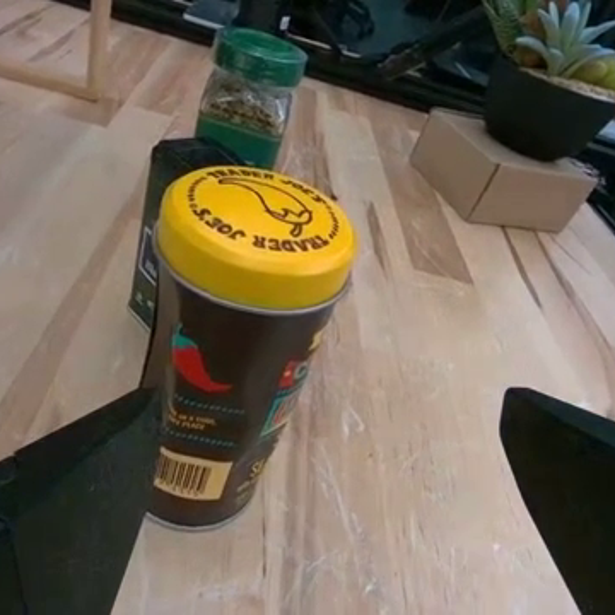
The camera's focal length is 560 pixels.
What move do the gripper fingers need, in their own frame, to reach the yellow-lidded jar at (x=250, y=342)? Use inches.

left: 0.6 inches, up: 0.2 inches, forward: 1.0 inches

